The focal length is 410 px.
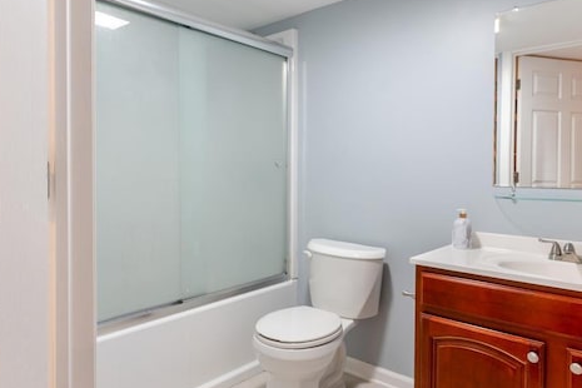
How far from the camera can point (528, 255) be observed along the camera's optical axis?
1792 millimetres

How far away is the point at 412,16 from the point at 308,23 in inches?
27.5

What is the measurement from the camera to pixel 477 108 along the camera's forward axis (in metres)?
1.99

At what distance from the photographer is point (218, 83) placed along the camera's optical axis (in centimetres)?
232

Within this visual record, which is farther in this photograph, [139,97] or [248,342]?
[248,342]

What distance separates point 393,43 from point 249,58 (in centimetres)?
84

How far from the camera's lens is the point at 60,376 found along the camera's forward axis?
28.5 inches

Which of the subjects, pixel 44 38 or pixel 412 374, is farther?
pixel 412 374

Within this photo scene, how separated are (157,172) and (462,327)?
150 cm

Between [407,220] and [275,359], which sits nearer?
[275,359]

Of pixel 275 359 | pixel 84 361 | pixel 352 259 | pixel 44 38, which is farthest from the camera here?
pixel 352 259

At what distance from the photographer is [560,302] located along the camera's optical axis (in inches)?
53.9

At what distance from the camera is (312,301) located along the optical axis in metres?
2.38

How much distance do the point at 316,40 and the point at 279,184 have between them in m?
0.93

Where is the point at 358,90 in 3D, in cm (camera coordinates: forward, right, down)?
(238, 39, -60)

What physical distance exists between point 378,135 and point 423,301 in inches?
38.9

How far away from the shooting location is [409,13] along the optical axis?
7.12 ft

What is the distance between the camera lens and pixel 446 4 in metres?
2.05

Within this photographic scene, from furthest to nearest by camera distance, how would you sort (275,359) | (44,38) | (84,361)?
(275,359) > (84,361) > (44,38)

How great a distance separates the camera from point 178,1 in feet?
8.02

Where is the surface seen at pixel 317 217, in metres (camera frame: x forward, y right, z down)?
(2.62, 0.16, 0.15)

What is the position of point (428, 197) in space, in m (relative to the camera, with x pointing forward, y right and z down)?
(2.15, 0.71, 0.02)

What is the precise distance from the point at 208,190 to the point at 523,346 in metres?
1.60
